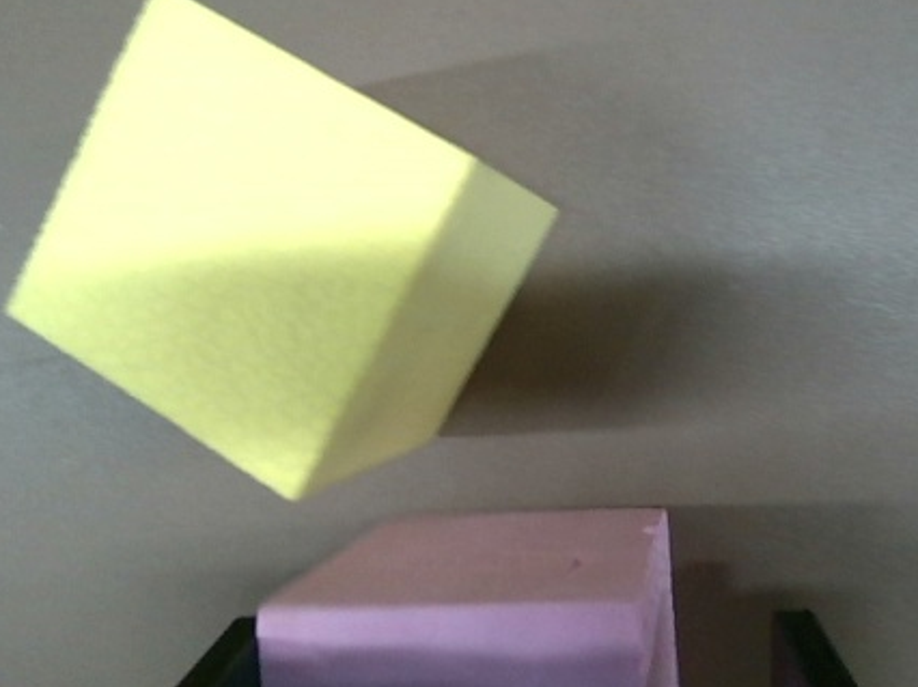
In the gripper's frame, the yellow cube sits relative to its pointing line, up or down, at 72 millimetres up.
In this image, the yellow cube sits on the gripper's left.
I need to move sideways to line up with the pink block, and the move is 6 millimetres left.
